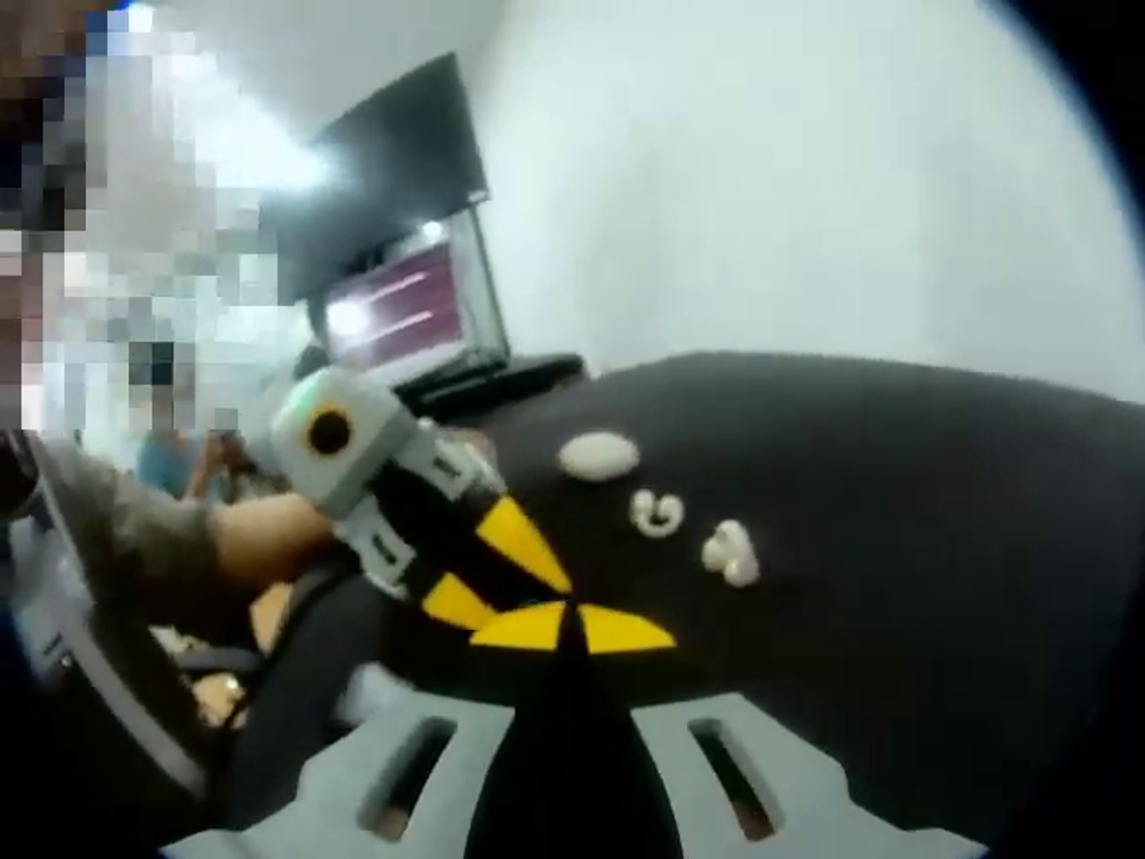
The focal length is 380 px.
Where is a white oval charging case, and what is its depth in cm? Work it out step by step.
Position in the image: (602, 455)
Edges: (557, 457), (639, 457)
Size in the image = 639 − 557 = 82 px
Real size ≈ 6.3 cm
Depth = focal length × real size / size in the image = 380 × 6.3 / 82 = 29.2 cm
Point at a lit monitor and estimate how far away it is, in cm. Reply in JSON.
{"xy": [403, 314], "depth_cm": 69.7}
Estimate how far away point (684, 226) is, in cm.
69.0
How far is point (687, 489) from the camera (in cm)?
23.1
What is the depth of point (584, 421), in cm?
45.1
